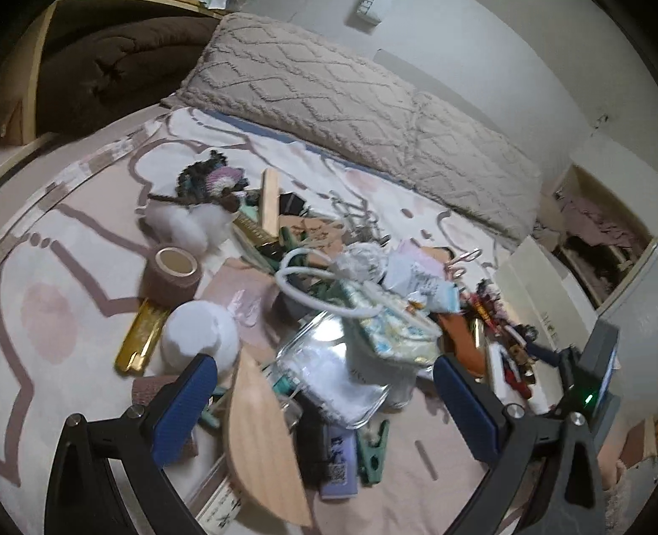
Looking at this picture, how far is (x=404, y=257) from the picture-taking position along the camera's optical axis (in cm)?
28.5

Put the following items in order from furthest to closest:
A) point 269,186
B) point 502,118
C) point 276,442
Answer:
point 502,118 → point 269,186 → point 276,442

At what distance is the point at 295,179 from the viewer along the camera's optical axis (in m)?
0.384

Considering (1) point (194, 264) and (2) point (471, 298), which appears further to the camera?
(2) point (471, 298)

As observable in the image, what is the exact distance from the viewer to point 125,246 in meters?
0.162

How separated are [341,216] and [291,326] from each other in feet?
0.585

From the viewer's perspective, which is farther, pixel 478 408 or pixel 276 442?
pixel 276 442

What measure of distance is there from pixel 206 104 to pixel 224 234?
0.490 metres

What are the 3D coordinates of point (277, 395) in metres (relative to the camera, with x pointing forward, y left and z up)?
(0.139, 0.031, -0.076)

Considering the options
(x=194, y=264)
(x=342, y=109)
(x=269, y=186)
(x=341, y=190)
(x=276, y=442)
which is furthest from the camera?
(x=342, y=109)

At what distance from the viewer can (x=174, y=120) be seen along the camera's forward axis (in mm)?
311

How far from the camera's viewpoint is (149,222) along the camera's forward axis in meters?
0.180

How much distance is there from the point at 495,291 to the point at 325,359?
303mm

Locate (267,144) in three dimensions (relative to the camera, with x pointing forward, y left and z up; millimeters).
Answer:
(407, 105, 215)

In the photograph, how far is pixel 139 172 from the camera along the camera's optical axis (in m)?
0.235

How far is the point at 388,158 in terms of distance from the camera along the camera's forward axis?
0.647m

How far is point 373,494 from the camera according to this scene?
0.401 feet

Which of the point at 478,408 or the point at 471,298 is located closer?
the point at 478,408

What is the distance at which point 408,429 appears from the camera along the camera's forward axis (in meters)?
0.167

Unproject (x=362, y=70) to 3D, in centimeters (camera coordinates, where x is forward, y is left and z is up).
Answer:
(58.1, -9.8, 56.2)

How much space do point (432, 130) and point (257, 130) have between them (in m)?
0.568

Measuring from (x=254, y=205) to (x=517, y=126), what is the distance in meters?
1.512

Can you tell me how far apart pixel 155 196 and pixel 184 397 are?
0.175 meters
